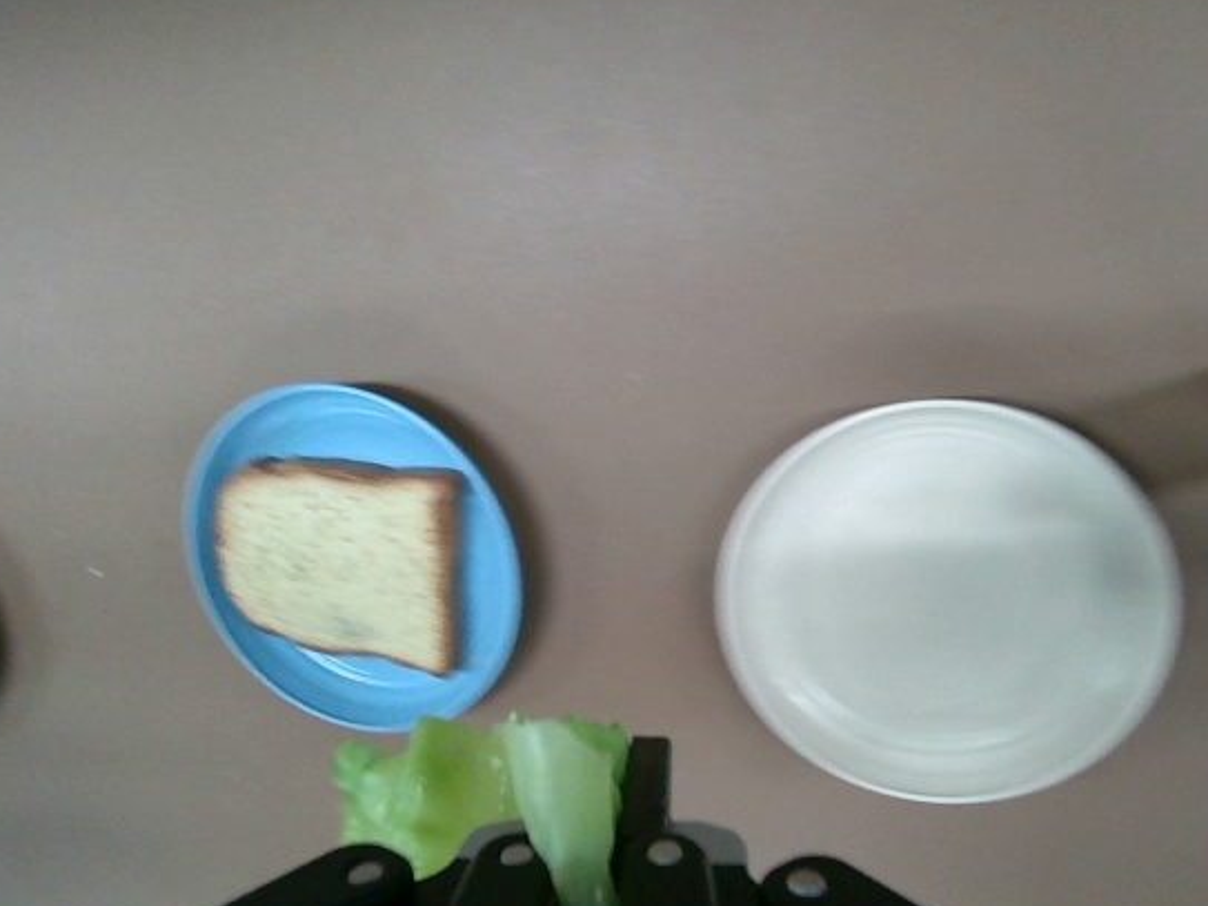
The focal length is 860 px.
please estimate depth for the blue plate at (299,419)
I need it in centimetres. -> It's 45.3 centimetres away.
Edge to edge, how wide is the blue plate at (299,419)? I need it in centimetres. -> Something like 20.0 centimetres.
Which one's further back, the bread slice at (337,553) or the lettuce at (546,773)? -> Farther: the bread slice
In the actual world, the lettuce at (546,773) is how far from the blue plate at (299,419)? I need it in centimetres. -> Roughly 37.4 centimetres in a straight line.
